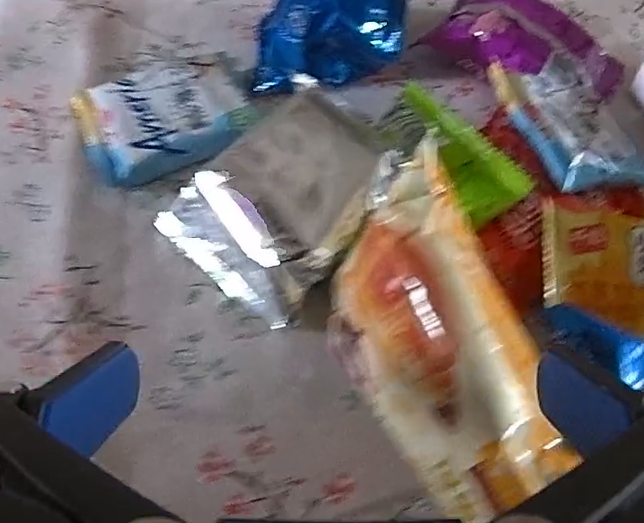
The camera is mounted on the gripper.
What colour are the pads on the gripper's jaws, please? Dark blue
Is the light blue packet at [158, 129] nearer to the camera than the long orange bread packet at [431, 319], or the other way round? Looks like the long orange bread packet.
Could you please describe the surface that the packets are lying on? They are lying on a pale cloth with a floral pattern.
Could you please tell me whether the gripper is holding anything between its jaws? No, the gripper's jaws are open and don't appear to be holding anything.
